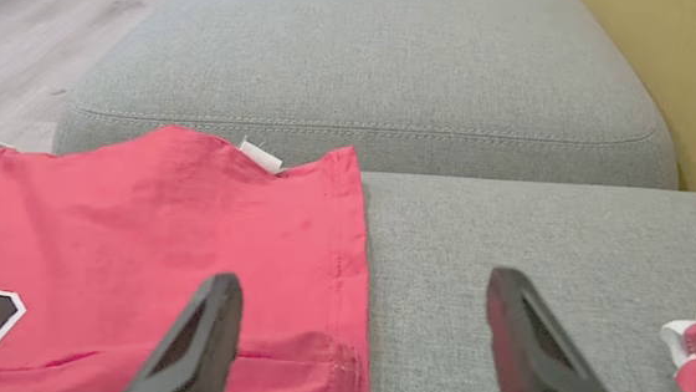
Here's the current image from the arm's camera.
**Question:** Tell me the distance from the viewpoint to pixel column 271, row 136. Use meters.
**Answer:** Estimated at 0.510 meters.

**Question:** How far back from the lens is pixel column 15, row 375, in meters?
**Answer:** Depth: 0.202 meters.

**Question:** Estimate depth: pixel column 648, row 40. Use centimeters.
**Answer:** About 65.0 centimeters.

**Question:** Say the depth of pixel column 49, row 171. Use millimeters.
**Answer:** 325 millimeters or so.

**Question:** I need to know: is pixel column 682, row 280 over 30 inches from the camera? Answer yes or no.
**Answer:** no

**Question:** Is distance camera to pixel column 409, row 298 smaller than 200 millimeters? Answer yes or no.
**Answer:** no

